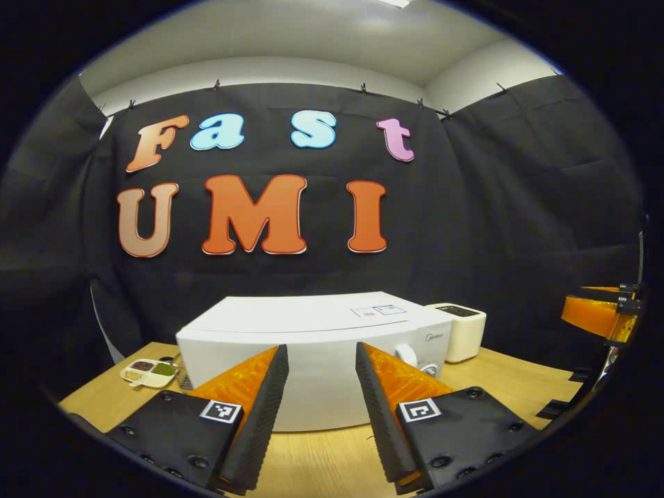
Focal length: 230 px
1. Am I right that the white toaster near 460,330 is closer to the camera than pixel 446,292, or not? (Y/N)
Y
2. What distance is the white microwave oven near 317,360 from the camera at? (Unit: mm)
It's about 246 mm away.
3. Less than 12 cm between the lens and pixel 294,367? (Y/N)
N
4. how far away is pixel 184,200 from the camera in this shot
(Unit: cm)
64.5 cm from the camera.
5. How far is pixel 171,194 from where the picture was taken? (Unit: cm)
Pixel 171,194 sits about 62.7 cm away.
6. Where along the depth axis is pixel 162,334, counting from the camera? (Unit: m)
Depth: 0.627 m.
